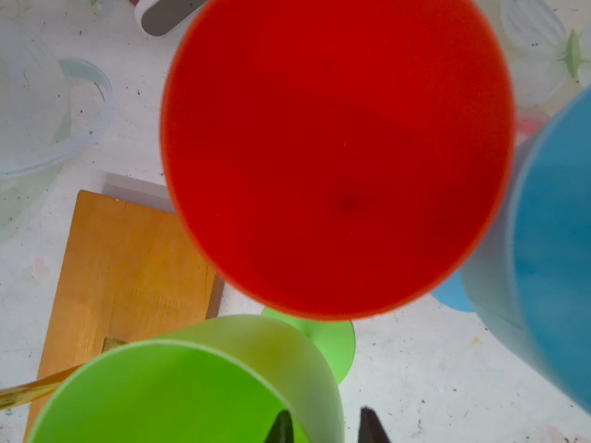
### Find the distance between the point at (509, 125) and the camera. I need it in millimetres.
68 millimetres

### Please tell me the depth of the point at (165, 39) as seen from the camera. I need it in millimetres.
283 millimetres

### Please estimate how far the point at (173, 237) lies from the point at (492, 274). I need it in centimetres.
21.5 centimetres

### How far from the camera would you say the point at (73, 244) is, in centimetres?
26.1 centimetres

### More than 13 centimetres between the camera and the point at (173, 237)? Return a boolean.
true

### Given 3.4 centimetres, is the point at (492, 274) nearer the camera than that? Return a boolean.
false

